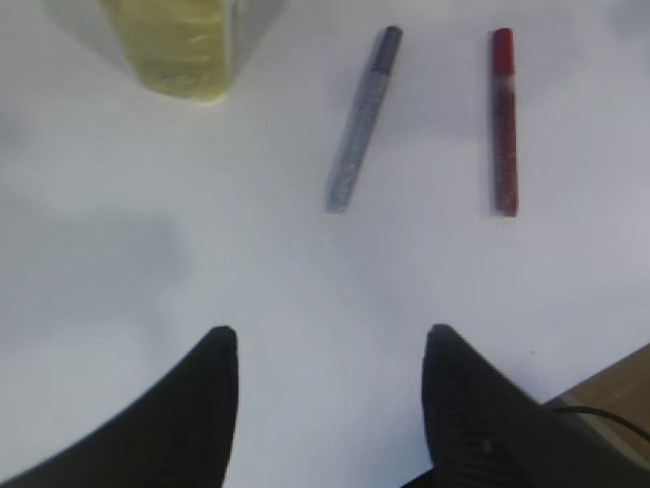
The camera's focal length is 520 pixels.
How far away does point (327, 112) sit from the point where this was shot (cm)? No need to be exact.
34cm.

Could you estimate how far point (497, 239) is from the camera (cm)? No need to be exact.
36cm.

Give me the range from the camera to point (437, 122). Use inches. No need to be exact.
14in.

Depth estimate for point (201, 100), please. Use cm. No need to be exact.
33cm.

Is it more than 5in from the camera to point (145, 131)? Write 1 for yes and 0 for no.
1

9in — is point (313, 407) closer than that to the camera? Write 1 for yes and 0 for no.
0

